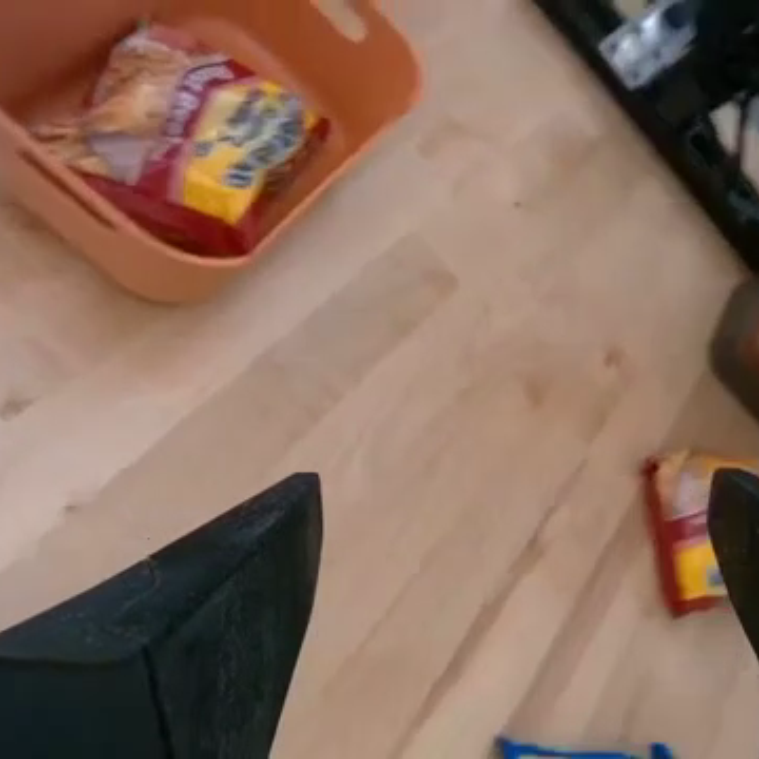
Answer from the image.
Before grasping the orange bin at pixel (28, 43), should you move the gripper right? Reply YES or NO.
NO
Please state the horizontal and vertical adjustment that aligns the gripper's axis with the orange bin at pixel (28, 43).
200 millimeters to the left / 96 millimeters up
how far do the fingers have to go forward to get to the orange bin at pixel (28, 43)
around 232 millimeters
